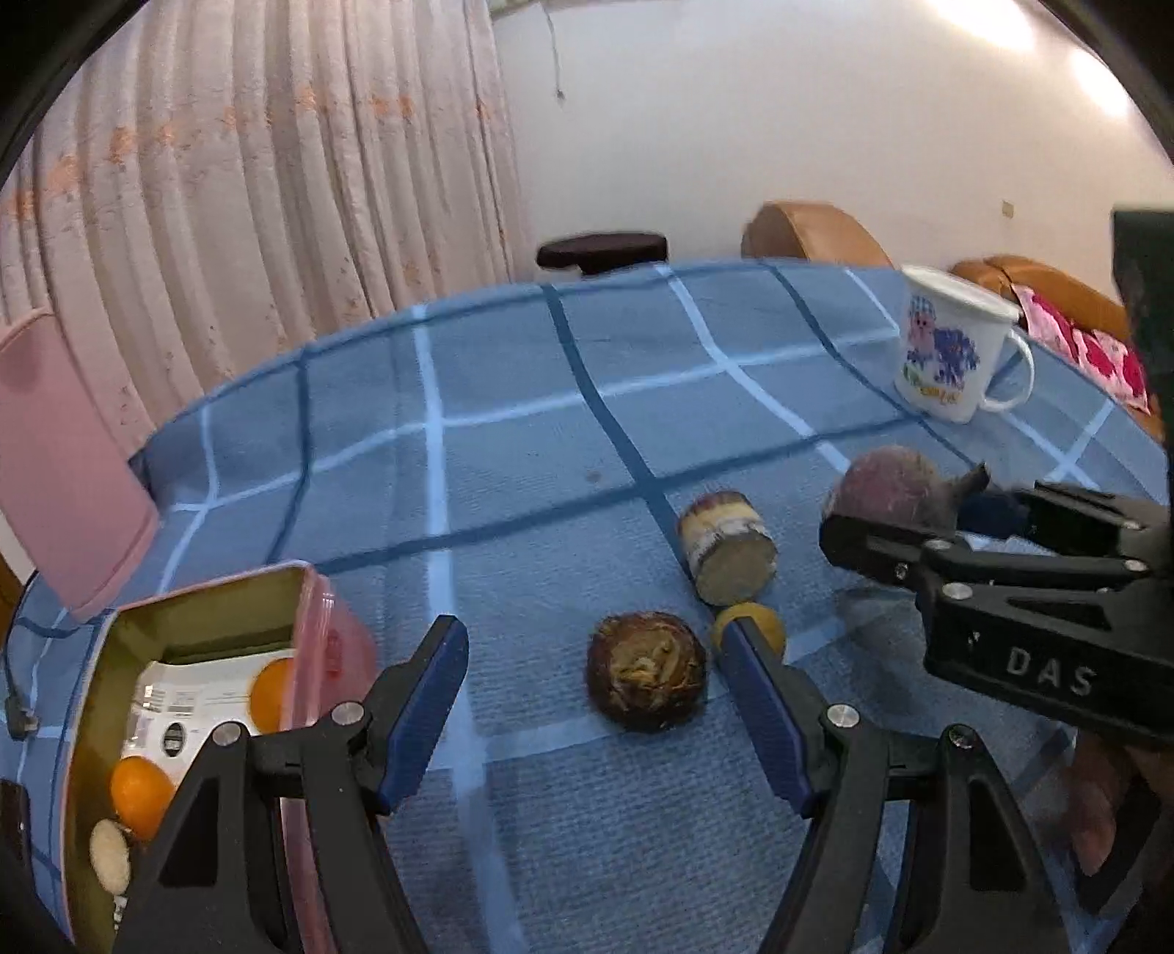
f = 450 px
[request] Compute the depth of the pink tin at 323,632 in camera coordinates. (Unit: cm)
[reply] Approximately 12.5 cm.
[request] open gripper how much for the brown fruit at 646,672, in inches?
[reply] Approximately 1.5 in.
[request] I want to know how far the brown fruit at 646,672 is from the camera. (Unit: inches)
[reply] Approximately 5.0 in.
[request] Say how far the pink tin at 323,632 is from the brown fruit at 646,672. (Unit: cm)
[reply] Approximately 10.4 cm.
